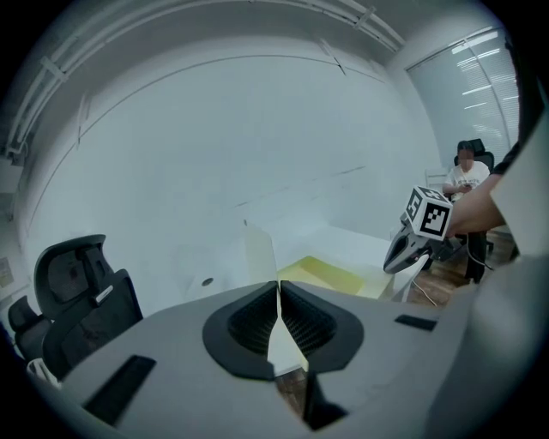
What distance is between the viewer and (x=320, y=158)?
2.572ft

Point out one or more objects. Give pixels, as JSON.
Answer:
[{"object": "thin sheet", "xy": [259, 254]}]

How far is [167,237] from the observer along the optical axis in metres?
0.61

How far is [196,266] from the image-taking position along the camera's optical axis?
0.66 metres

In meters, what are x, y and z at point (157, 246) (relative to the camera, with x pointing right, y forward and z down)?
(-0.697, 0.598, 0.168)

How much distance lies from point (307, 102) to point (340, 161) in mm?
492

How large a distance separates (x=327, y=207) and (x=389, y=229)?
83.4cm

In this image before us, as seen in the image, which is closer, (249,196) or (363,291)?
(363,291)

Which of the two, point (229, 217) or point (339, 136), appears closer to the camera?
point (229, 217)

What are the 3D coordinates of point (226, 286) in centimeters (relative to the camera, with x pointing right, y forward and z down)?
(-21.5, 51.1, 30.2)

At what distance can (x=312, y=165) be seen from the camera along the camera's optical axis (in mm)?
776

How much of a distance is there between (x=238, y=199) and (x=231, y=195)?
4.4cm

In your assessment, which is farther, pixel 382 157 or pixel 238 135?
pixel 382 157

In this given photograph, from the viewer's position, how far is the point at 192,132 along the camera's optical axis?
0.59m

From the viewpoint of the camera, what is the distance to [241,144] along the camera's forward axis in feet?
2.19

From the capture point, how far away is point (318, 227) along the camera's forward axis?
2.693 ft

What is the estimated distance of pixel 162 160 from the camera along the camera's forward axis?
568 mm

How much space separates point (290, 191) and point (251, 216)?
0.27 meters
